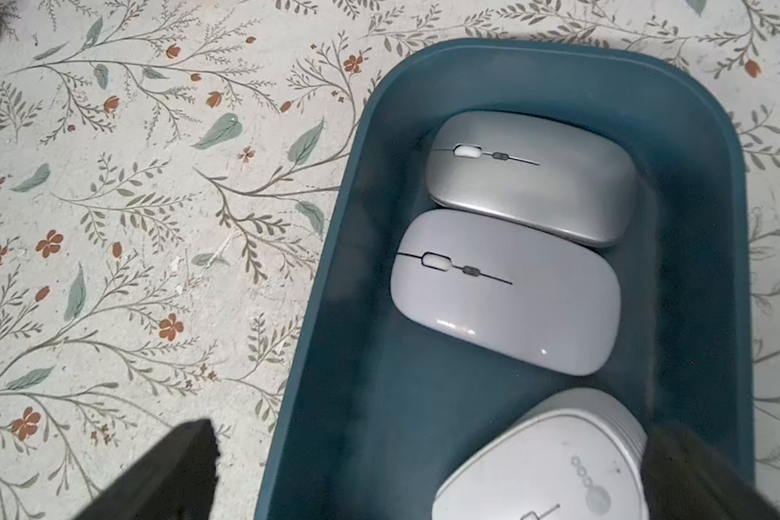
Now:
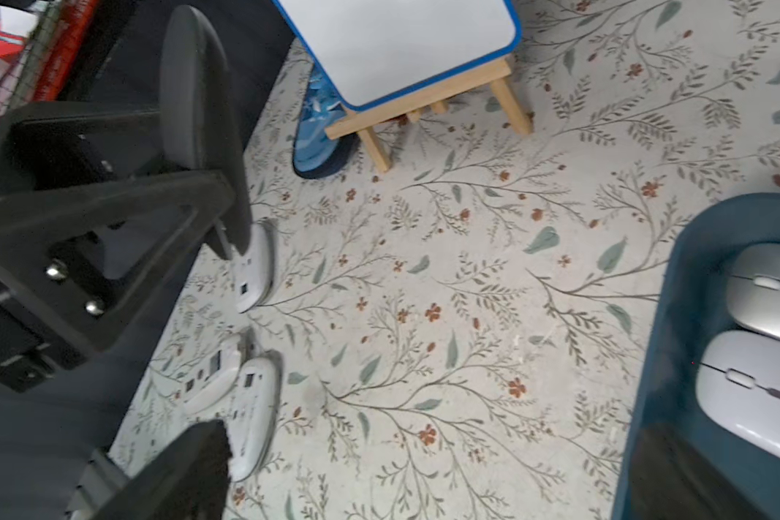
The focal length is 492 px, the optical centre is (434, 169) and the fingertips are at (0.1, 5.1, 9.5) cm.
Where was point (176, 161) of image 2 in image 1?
out of view
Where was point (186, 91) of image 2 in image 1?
out of view
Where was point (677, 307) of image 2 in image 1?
[370, 192]
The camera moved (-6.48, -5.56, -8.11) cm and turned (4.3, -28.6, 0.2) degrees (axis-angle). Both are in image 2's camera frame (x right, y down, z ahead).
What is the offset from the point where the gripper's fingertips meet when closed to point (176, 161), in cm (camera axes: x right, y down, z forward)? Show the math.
Same point in image 1: out of view, so can't triangulate
Depth by eye ~ 19.8 cm
Right of the camera = (x - centre x) * depth / focal length = (176 - 434) * 19.8 / 492 = -10.4 cm
Down from the camera = (y - centre y) * depth / focal length = (161 - 169) * 19.8 / 492 = -0.3 cm
From the fingertips = (right, down, depth) - fingertips = (-10.4, -0.3, 19.8) - (0.1, 5.1, 9.5) = (-10.5, -5.4, 10.3) cm
Between the fingers? no
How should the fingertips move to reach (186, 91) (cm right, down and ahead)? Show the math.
Same point in image 1: out of view, so can't triangulate
Depth by eye ~ 19.2 cm
Right of the camera ~ -9.7 cm
Down from the camera ~ -2.8 cm
From the fingertips = (right, down, depth) - fingertips = (-9.7, -2.8, 19.2) - (0.1, 5.1, 9.5) = (-9.8, -7.9, 9.7) cm
Between the fingers? no
